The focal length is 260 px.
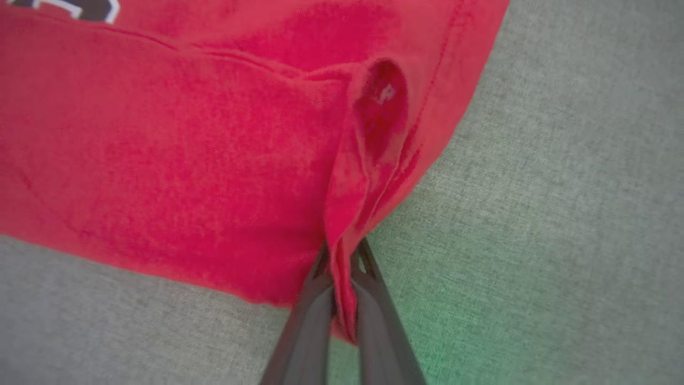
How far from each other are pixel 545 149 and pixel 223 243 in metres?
0.13

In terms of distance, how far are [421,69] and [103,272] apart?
0.14 meters

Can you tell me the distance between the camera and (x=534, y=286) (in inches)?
3.82

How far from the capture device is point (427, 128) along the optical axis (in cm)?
9.0

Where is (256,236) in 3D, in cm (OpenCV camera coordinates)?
(-3.0, 1.6, 9.4)

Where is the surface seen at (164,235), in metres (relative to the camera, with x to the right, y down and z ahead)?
(-0.065, 0.015, 0.095)

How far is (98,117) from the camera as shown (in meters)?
0.10

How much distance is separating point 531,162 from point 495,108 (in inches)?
0.99

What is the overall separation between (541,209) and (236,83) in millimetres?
123

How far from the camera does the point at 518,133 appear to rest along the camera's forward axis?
100 millimetres

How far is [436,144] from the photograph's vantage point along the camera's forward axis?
0.298 ft

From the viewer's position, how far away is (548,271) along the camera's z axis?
97 millimetres

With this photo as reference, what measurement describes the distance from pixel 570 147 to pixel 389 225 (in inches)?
3.12

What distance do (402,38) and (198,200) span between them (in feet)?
0.30

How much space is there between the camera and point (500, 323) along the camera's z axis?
0.10 m

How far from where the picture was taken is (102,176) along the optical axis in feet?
0.31

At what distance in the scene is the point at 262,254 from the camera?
0.09 m

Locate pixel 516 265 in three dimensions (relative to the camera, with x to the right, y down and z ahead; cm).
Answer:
(6.7, 2.7, 9.7)
